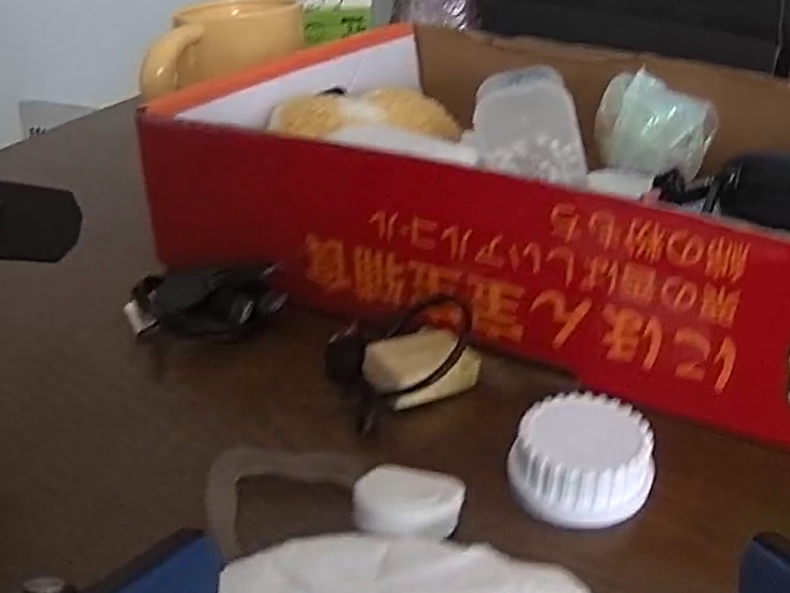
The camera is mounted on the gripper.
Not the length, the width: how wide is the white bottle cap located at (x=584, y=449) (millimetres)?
about 39 mm
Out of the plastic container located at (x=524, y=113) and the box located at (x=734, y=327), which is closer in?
the box
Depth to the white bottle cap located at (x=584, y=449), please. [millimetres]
about 215 mm
